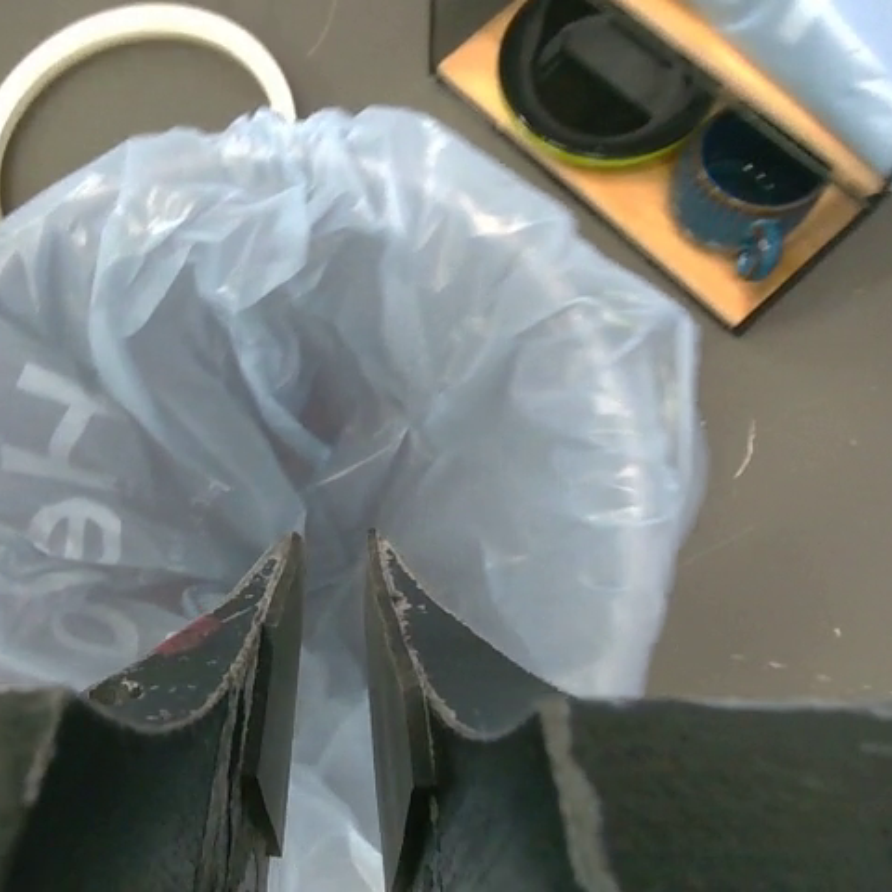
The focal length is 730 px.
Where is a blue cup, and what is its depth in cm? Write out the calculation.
Position in the image: (742, 194)
Edge pixels: (682, 152), (787, 231)
Size in the image = √((787 - 682)² + (231 - 152)²) = 131 px
Physical size ≈ 7.9 cm
Distance from the camera = focal length · physical size / size in the image = 730 · 7.9 / 131 = 44.0 cm
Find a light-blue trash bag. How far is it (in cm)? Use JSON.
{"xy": [324, 326], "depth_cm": 27.5}
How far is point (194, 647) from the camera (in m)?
0.089
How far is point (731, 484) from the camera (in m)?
0.463
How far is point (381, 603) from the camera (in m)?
0.108
